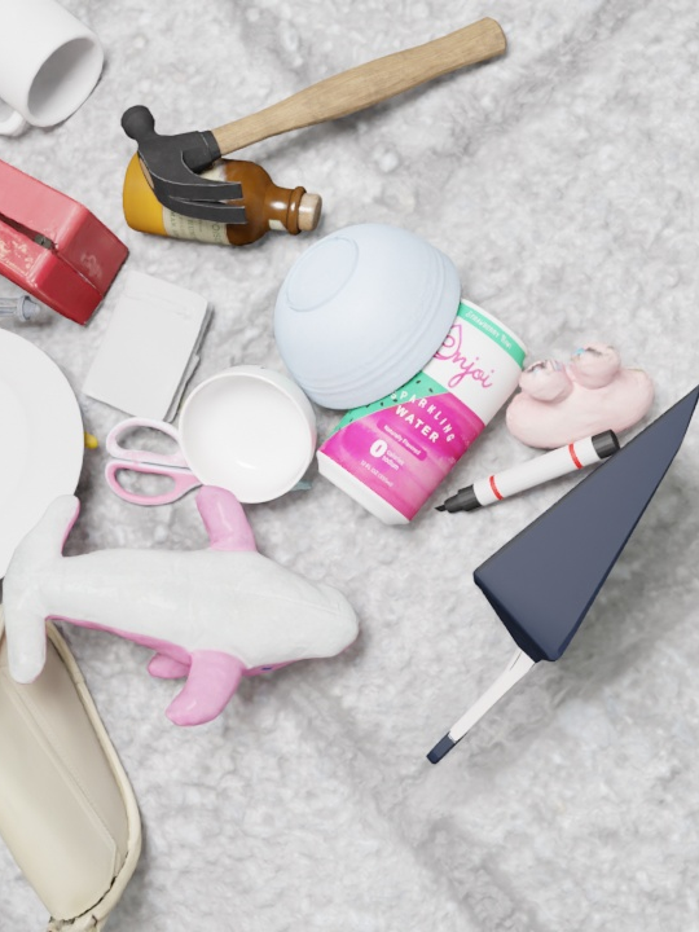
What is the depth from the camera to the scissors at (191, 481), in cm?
96.2
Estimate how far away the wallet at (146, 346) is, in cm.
98.5
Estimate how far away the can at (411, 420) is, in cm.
89.8
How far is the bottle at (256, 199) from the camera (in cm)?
96.6
